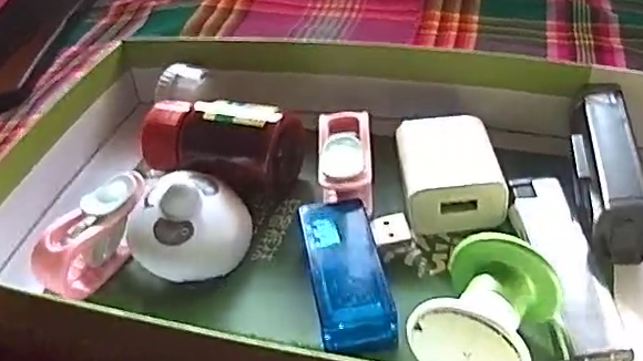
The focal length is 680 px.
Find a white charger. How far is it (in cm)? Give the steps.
Position in the image: (450, 171)
Edges: (403, 184), (500, 169)
Apparent size = sqrt((500 - 403)^2 + (184 - 169)^2) = 98 px
Physical size ≈ 3.2 cm
Distance from the camera = focal length * physical size / apparent size = 680 * 3.2 / 98 = 22.2 cm
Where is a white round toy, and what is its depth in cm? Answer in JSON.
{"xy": [187, 229], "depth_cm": 20.8}
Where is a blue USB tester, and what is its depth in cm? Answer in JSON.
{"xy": [345, 274], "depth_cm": 19.7}
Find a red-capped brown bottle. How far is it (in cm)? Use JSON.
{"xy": [221, 146], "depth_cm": 22.8}
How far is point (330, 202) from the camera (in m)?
0.223
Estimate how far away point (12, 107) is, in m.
0.311
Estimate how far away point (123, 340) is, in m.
0.169
